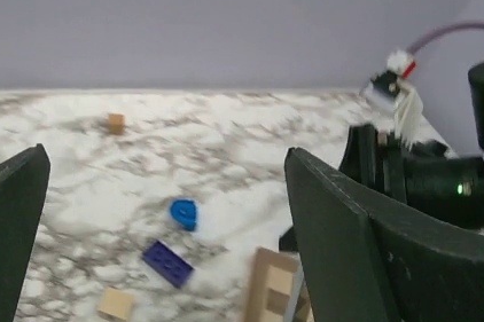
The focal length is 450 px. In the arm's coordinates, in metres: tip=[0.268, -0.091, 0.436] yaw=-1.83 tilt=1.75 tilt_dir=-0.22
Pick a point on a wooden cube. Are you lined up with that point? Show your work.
Wooden cube: at (115, 308)
Where the gripper would land, going straight down: below the picture
Offset right in the picture: about 0.012 m
Offset up in the picture: about 0.139 m
Picture right, in the arm's axes = (cos(yaw), sin(yaw)) = (cos(-1.83), sin(-1.83)) = (-0.256, -0.967)
Picture up, in the arm's axes = (-sin(yaw), cos(yaw)) = (0.967, -0.256)
Move = offset right * picture right + offset up * picture up = 0.012 * (-0.256, -0.967) + 0.139 * (0.967, -0.256) = (0.131, -0.047) m
New position = tip + move = (0.268, -0.091) + (0.131, -0.047) = (0.399, -0.138) m
Length of the move = sqrt(0.131^2 + (-0.047)^2) = 0.139 m
Lined up (within 0.02 m)? 0.139 >= 0.02, so no
